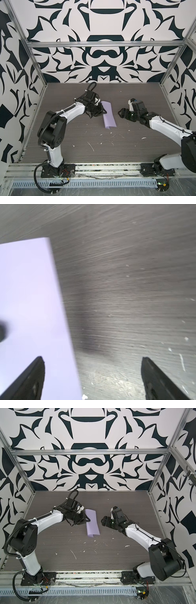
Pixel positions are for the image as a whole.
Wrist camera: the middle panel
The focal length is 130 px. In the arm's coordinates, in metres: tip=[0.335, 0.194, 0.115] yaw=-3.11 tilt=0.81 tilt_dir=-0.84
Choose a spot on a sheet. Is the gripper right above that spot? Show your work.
Sheet: at (18, 301)
Where the gripper would land: (133, 336)
Gap right in the picture ≈ -0.123 m
Gap up in the picture ≈ 0.044 m
Picture right, in the arm's axes = (cos(yaw), sin(yaw)) = (cos(-3.11), sin(-3.11)) = (-1.000, -0.032)
Picture up, in the arm's axes = (-sin(yaw), cos(yaw)) = (0.032, -1.000)
Move = gap right * picture right + gap up * picture up = -0.123 * (-1.000, -0.032) + 0.044 * (0.032, -1.000) = (0.124, -0.040) m
New position = tip + move = (0.335, 0.194) + (0.124, -0.040) = (0.459, 0.154) m
Distance to move = sqrt(0.124^2 + (-0.040)^2) = 0.130 m
Lined up (within 0.02 m)? 0.130 >= 0.02, so no
